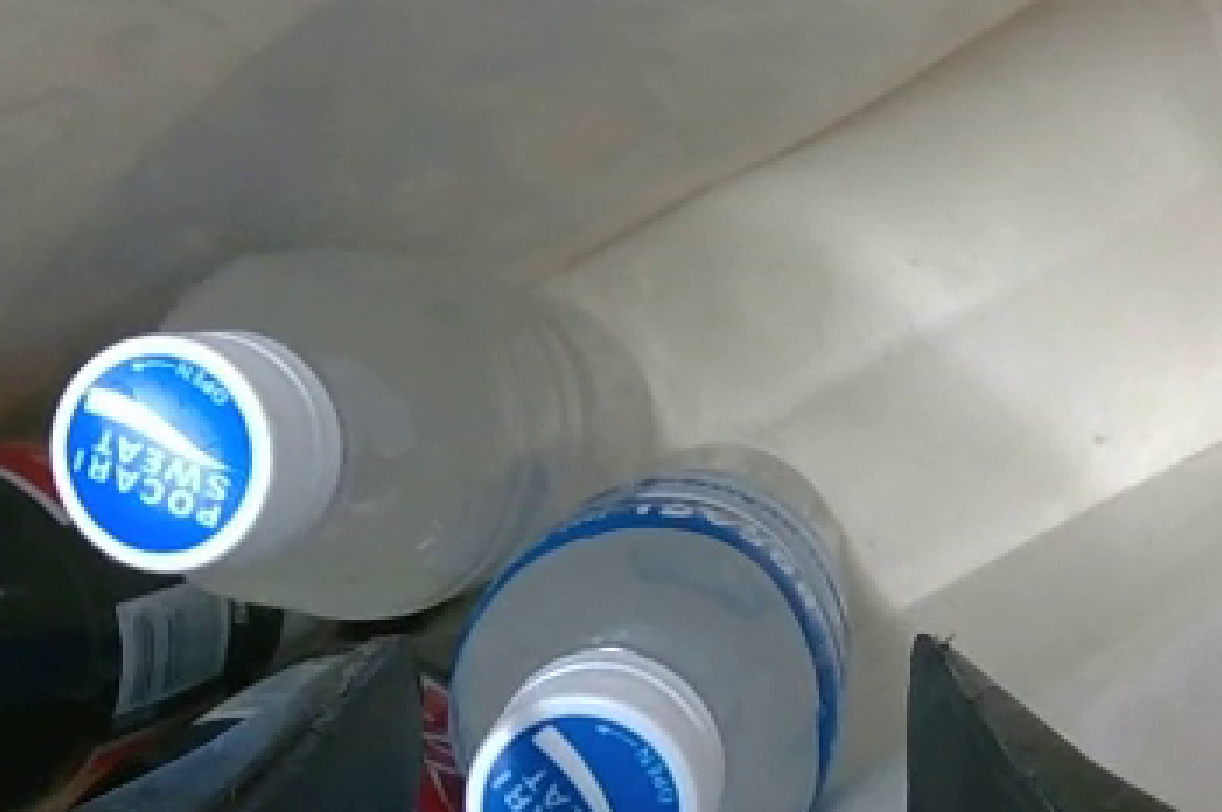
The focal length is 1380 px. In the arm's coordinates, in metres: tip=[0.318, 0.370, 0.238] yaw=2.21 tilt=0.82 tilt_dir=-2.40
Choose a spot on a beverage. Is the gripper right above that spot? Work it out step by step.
Beverage: at (653, 666)
Spot straight below the gripper: (712, 605)
Offset right in the picture ~ -0.005 m
Offset up in the picture ~ -0.005 m
Picture right, in the arm's axes = (cos(yaw), sin(yaw)) = (cos(2.21), sin(2.21)) = (-0.597, 0.803)
Picture up, in the arm's axes = (-sin(yaw), cos(yaw)) = (-0.803, -0.597)
Move = offset right * picture right + offset up * picture up = -0.005 * (-0.597, 0.803) + (-0.005) * (-0.803, -0.597) = (0.007, -0.001) m
Goal = tip + move = (0.318, 0.370) + (0.007, -0.001) = (0.325, 0.369) m
Length of the move = sqrt(0.007**2 + (-0.001)**2) = 0.007 m
Lined up (within 0.02 m)? 0.007 < 0.02, so yes
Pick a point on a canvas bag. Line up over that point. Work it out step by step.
Canvas bag: at (1164, 120)
Spot straight below the gripper: (712, 605)
Offset right in the picture ~ 0.096 m
Offset up in the picture ~ 0.102 m
Picture right, in the arm's axes = (cos(yaw), sin(yaw)) = (cos(2.21), sin(2.21)) = (-0.597, 0.803)
Picture up, in the arm's axes = (-sin(yaw), cos(yaw)) = (-0.803, -0.597)
Move = offset right * picture right + offset up * picture up = 0.096 * (-0.597, 0.803) + 0.102 * (-0.803, -0.597) = (-0.139, 0.016) m
Goal = tip + move = (0.318, 0.370) + (-0.139, 0.016) = (0.179, 0.386) m
Length of the move = sqrt((-0.139)**2 + 0.016**2) = 0.140 m
Lined up already (within 0.02 m)? 0.140 >= 0.02, so no
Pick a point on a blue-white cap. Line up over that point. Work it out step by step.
Blue-white cap: at (596, 778)
Spot straight below the gripper: (712, 605)
Offset right in the picture ~ -0.009 m
Offset up in the picture ~ -0.016 m
Picture right, in the arm's axes = (cos(yaw), sin(yaw)) = (cos(2.21), sin(2.21)) = (-0.597, 0.803)
Picture up, in the arm's axes = (-sin(yaw), cos(yaw)) = (-0.803, -0.597)
Move = offset right * picture right + offset up * picture up = -0.009 * (-0.597, 0.803) + (-0.016) * (-0.803, -0.597) = (0.018, 0.002) m
Goal = tip + move = (0.318, 0.370) + (0.018, 0.002) = (0.336, 0.372) m
Length of the move = sqrt(0.018**2 + 0.002**2) = 0.018 m
Lined up already (within 0.02 m)? 0.018 < 0.02, so yes
